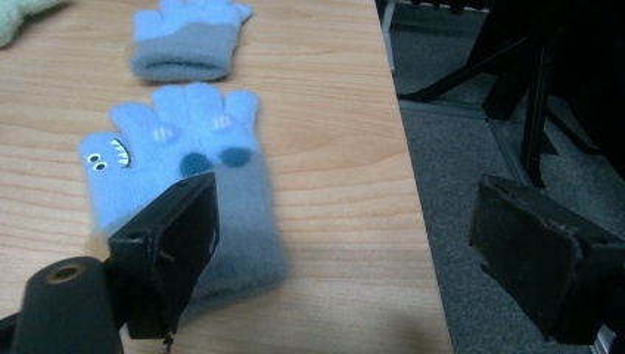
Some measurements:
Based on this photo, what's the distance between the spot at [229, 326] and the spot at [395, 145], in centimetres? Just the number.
12.2
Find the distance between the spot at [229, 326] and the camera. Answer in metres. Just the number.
0.109
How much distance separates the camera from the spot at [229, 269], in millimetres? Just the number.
109
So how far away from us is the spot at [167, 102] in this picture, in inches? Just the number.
6.8
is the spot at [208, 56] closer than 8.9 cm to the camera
No.
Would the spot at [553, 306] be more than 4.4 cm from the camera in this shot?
Yes.
